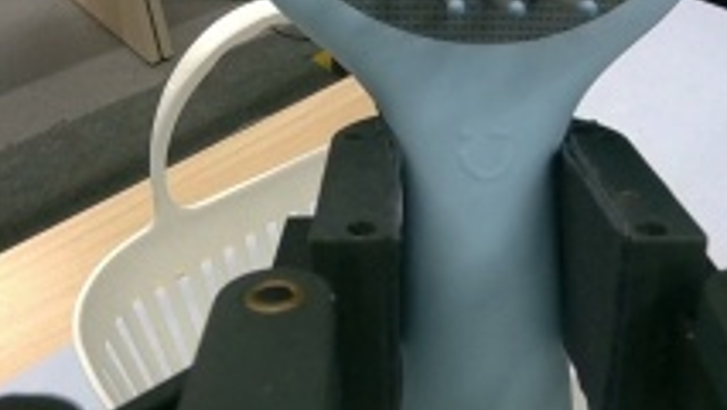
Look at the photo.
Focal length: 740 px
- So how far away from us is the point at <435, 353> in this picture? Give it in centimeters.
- Looks like 9.6 cm.
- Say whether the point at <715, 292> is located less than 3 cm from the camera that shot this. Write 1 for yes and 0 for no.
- 0
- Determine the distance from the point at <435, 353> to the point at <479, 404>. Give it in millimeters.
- Roughly 8 mm in a straight line.
